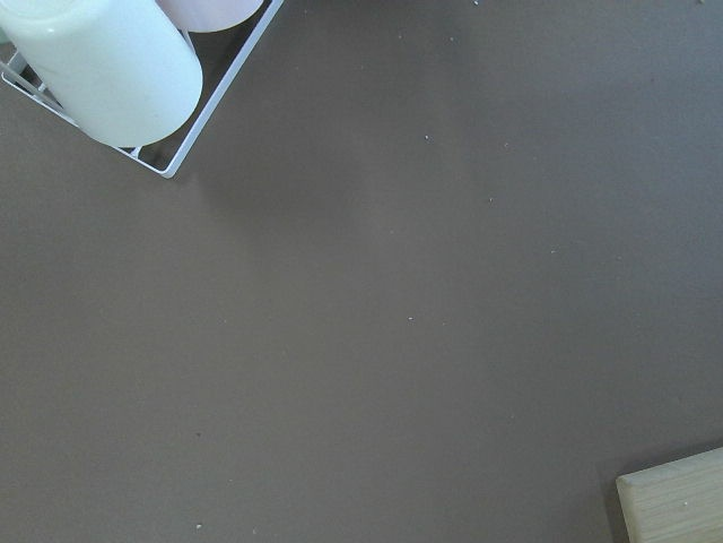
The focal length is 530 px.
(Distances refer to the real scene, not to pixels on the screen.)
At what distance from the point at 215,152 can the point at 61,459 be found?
234 mm

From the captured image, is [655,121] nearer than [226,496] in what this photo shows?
No

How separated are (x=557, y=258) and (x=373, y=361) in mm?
155

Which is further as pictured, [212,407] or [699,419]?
[699,419]

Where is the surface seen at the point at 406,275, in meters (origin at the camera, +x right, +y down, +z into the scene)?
(0.032, 0.001, 0.377)

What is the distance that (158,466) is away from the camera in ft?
1.171

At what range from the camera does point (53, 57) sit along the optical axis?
0.220 meters

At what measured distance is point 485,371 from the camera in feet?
1.238

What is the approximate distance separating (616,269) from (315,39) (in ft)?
0.912

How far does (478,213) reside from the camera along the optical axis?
0.384 m

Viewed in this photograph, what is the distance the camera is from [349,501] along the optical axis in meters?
0.365

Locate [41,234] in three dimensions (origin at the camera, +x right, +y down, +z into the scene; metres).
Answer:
(-0.220, -0.027, 0.359)

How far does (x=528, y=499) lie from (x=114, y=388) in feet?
0.981

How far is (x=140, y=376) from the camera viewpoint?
0.359m

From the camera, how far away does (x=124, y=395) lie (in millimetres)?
358

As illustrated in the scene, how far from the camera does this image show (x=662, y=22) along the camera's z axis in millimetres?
403

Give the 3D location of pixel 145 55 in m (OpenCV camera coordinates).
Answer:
(-0.100, -0.101, 0.241)

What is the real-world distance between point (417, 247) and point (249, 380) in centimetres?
15.1

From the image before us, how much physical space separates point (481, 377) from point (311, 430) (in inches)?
4.99

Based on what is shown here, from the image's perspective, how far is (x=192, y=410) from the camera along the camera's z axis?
0.361 meters

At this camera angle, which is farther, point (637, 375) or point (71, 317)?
point (637, 375)
